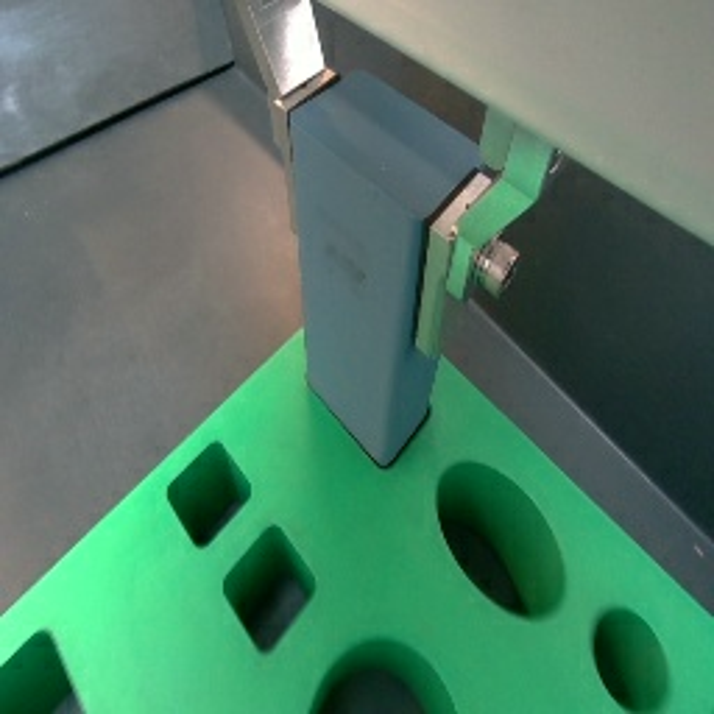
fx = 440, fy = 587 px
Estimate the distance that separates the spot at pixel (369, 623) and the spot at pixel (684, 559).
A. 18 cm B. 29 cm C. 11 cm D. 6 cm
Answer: A. 18 cm
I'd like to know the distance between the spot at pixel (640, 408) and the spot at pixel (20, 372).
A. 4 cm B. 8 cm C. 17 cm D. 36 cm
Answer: D. 36 cm
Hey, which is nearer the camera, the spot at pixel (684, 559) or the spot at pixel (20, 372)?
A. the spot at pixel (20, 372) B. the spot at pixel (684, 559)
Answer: B. the spot at pixel (684, 559)
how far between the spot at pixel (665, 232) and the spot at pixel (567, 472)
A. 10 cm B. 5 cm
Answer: A. 10 cm
